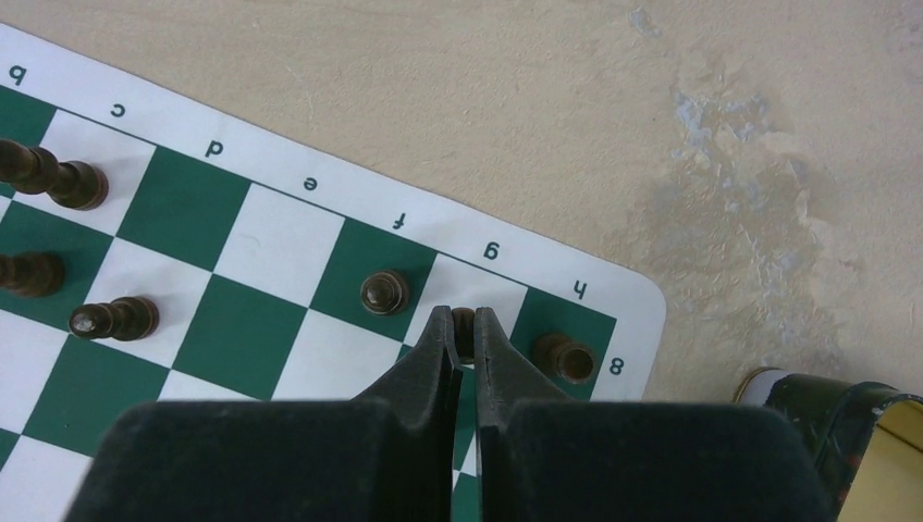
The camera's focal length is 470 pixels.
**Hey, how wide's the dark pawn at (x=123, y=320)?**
1.2cm

